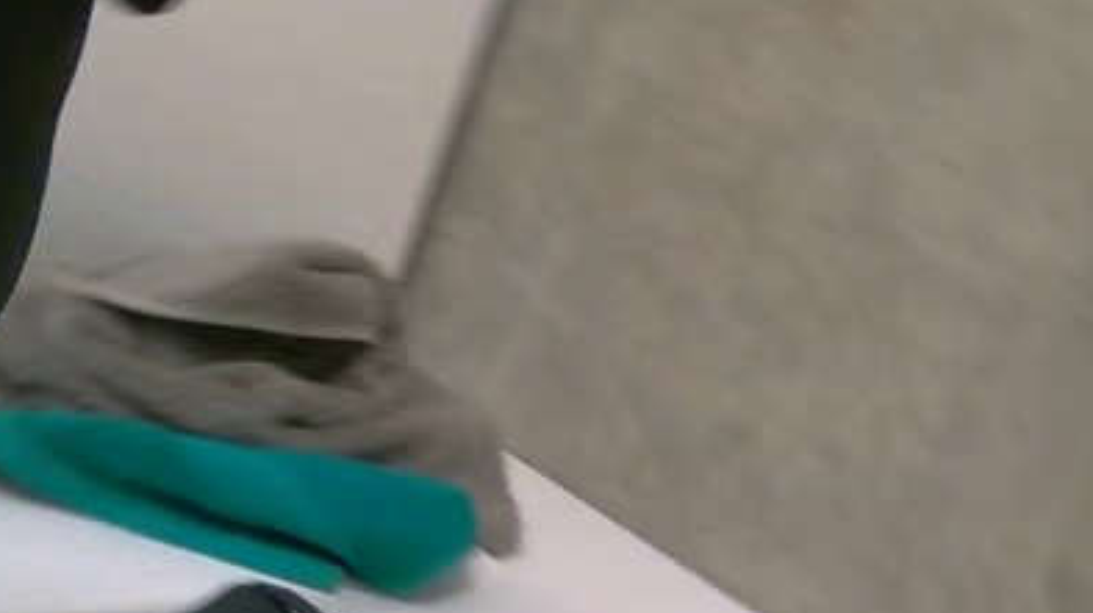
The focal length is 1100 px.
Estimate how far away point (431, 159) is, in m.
0.949
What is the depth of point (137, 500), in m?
0.513
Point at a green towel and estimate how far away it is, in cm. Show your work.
Location: (312, 520)
Edges: (174, 542), (193, 436)
Span in the image = √((193 − 174)² + (542 − 436)²) = 108 px
Real span ≈ 5.1 cm
Depth = focal length × real span / span in the image = 1100 × 5.1 / 108 = 51.9 cm
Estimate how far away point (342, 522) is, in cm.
53.2
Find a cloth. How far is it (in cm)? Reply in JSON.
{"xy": [242, 342], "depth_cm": 57.6}
